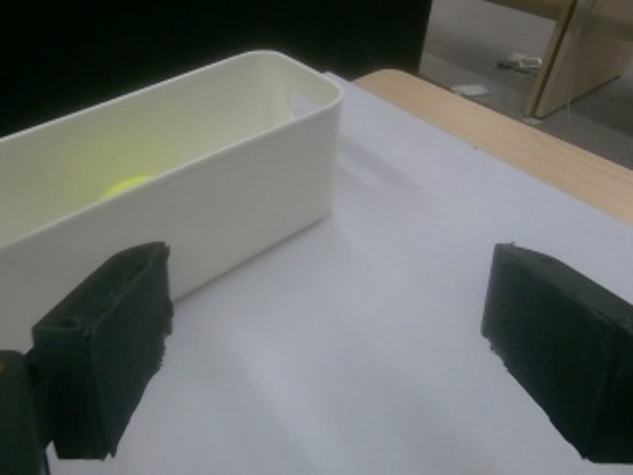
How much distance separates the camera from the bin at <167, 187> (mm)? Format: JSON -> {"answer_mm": 208}
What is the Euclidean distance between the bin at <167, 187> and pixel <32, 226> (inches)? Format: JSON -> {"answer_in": 4.8}
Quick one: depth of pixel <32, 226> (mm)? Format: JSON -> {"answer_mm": 261}
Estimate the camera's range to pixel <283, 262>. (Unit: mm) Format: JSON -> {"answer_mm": 290}
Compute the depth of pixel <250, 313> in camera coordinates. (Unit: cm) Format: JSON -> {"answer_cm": 26.2}
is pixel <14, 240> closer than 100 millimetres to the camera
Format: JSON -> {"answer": false}
